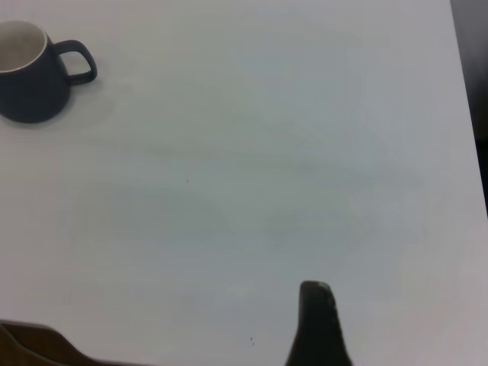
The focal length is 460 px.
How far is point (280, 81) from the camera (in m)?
0.601
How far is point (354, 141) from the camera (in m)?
0.562
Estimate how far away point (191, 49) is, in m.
0.619
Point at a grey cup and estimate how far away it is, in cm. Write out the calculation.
Position in the image: (27, 85)
Opposite edges: (48, 36), (48, 119)
Apparent size = 119 - 36 = 83 px
Actual size ≈ 9.8 cm
Distance from the camera = focal length · actual size / apparent size = 460 · 9.8 / 83 = 54.3 cm
